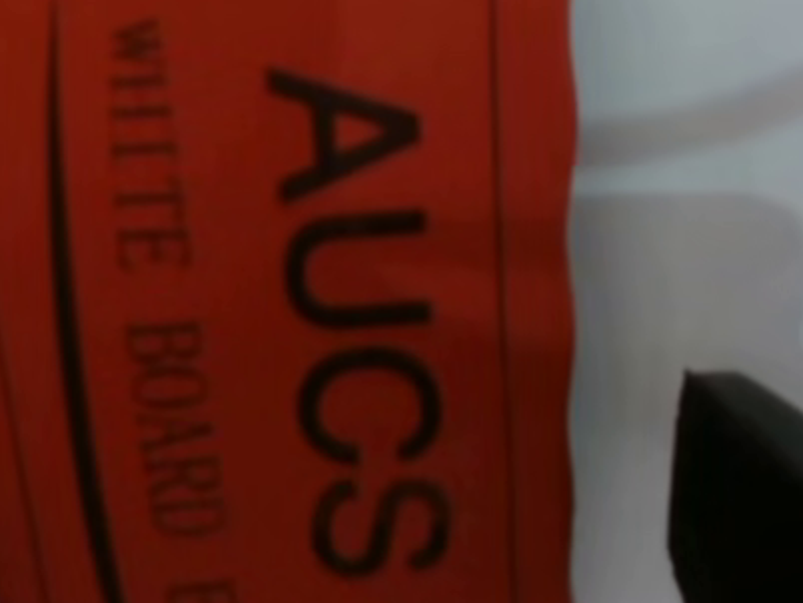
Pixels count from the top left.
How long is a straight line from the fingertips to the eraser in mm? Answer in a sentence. Right now, the eraser is 29 millimeters from the gripper tips.
